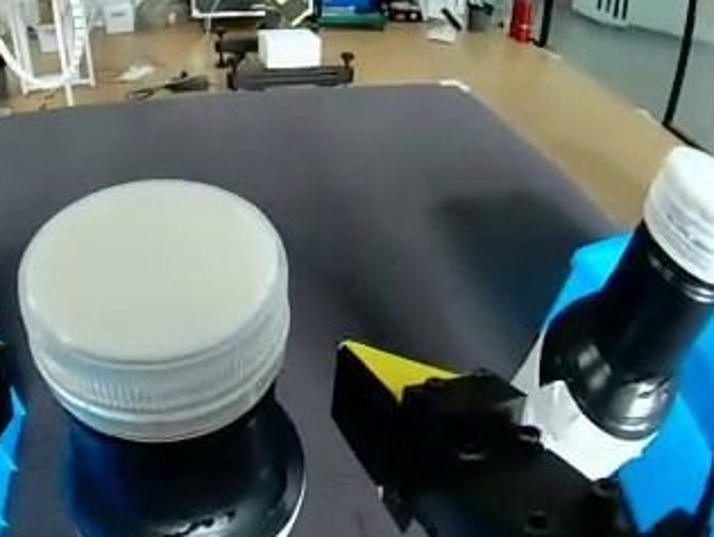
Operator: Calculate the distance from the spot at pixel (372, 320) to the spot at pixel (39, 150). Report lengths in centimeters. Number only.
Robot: 38.6
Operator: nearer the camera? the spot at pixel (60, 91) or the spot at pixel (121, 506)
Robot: spot at pixel (121, 506)
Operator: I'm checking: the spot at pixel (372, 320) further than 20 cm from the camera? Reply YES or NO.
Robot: YES
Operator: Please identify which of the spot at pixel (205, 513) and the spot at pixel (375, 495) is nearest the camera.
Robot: spot at pixel (205, 513)
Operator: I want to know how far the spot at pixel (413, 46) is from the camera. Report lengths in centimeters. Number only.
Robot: 335.3
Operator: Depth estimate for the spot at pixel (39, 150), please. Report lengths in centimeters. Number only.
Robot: 41.5
